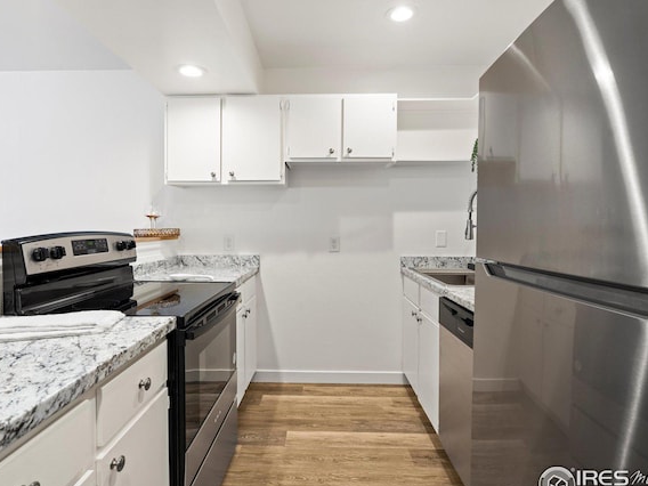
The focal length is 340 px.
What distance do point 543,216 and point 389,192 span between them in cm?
205

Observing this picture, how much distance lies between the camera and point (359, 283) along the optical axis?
2.84 meters

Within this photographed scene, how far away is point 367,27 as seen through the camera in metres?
2.23

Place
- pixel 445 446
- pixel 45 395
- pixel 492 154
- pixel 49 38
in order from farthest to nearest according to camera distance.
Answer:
pixel 49 38 > pixel 445 446 > pixel 492 154 > pixel 45 395

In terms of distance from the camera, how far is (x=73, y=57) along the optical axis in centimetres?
253

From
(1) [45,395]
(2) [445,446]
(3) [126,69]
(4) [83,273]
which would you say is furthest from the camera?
(3) [126,69]

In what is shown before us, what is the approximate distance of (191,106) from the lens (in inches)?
94.0

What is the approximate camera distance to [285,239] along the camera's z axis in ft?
9.21

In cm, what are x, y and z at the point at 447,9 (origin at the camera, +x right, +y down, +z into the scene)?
(74, -140, 207)

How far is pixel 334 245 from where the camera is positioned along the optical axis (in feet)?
9.24

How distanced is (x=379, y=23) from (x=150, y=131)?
1.93 m

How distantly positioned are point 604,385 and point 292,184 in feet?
7.82

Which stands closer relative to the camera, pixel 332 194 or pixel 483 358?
pixel 483 358

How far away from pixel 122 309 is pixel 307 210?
175 centimetres

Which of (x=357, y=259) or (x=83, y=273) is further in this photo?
(x=357, y=259)

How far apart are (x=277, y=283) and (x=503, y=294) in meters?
2.05

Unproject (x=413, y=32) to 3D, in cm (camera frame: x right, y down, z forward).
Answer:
(60, -141, 230)

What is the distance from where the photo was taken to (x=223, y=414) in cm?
162

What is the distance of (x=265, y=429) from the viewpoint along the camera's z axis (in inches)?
83.5

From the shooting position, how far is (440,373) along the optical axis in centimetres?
183

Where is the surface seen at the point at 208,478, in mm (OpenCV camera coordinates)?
(-476, 963, 1407)

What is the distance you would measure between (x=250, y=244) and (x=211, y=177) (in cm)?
65

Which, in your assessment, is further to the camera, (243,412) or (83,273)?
(243,412)
